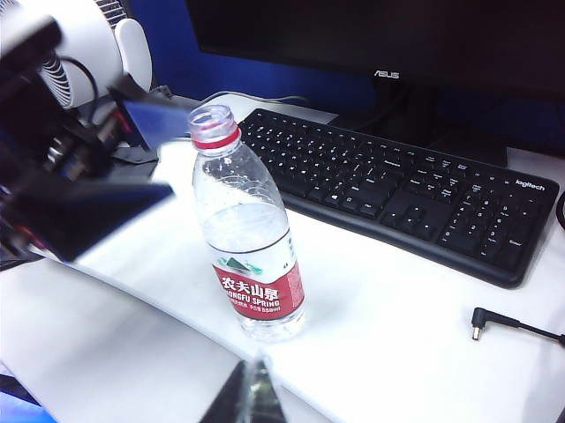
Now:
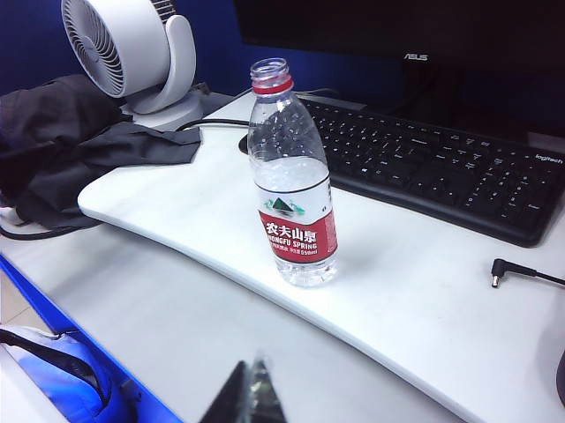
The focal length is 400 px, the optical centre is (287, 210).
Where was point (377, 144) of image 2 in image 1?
[347, 165]
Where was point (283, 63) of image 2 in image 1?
[229, 109]
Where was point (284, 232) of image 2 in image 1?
[242, 288]
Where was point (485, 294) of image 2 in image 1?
[464, 348]
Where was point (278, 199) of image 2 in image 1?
[232, 259]
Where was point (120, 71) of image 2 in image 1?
[66, 83]
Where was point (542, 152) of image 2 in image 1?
[523, 177]
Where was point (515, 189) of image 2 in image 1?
[494, 221]
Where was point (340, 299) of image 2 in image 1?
[308, 356]
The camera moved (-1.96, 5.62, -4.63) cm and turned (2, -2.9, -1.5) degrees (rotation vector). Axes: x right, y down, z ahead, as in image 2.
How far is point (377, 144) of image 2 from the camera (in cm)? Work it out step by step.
In image 1: (347, 165)
Lens distortion: small
Corrected for the turn = (347, 165) rotated by (-2, 2.9, 1.5) degrees = (369, 181)
Parallax in y = 181 - 144 = 37 px
Pixels from centre = 181 - 210 = -29 px
Depth = (focal length * move down - pixels from centre * move ahead) / parallax = (400 * 5.62 - (-29) * (-4.63)) / 37 = (2248 - 134.27) / 37 = 2113.73 / 37 = 57.1 cm
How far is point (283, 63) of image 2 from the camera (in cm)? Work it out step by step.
In image 1: (229, 109)
Lens distortion: small
Corrected for the turn = (229, 109) rotated by (-2, 2.9, 1.5) degrees = (252, 123)
Parallax in y = 123 - 63 = 60 px
Pixels from centre = 123 - 210 = -87 px
Depth = (focal length * move down - pixels from centre * move ahead) / parallax = (400 * 5.62 - (-87) * (-4.63)) / 60 = (2248 - 402.81) / 60 = 1845.19 / 60 = 30.8 cm
